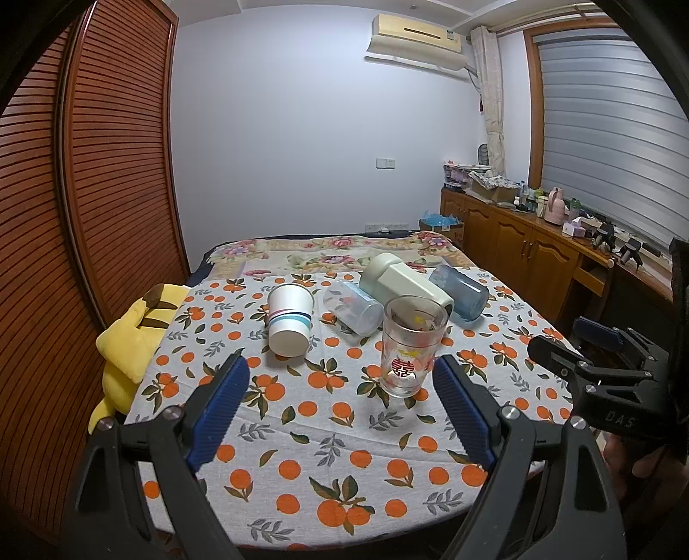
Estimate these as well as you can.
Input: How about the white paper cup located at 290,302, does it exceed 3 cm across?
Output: Yes.
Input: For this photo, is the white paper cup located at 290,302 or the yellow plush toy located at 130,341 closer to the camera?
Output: The white paper cup.
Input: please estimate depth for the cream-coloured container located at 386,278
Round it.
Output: 39 cm.
